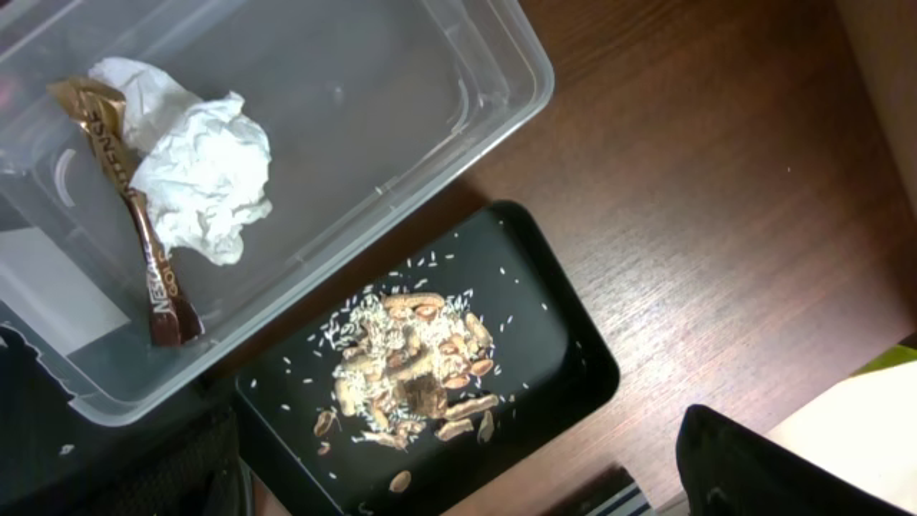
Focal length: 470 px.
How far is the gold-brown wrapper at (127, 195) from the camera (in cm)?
28.4
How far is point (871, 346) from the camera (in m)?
0.457
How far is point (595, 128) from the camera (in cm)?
37.5
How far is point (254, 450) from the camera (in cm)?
35.7
